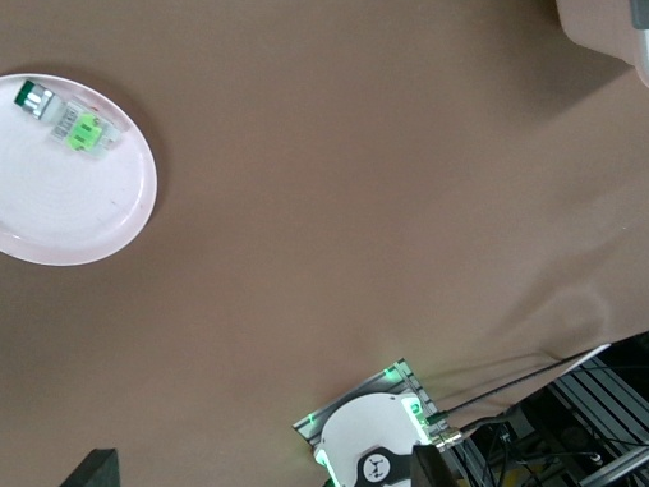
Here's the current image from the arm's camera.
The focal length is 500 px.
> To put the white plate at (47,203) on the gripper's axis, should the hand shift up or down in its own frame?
Up.
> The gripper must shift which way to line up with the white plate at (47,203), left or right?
Left.
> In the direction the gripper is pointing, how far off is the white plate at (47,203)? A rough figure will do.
Approx. 33 cm.
